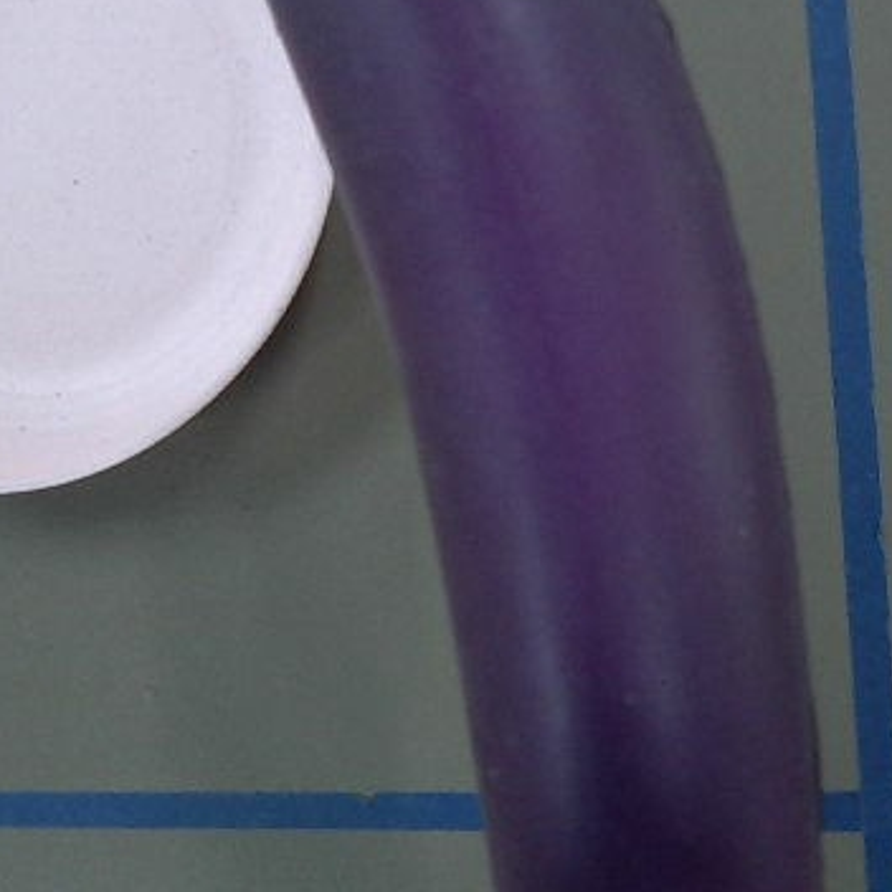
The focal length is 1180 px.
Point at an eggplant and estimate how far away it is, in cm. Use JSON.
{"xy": [487, 59], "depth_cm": 10.4}
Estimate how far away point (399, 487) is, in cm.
32.1
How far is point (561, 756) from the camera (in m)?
0.113
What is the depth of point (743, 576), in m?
0.113
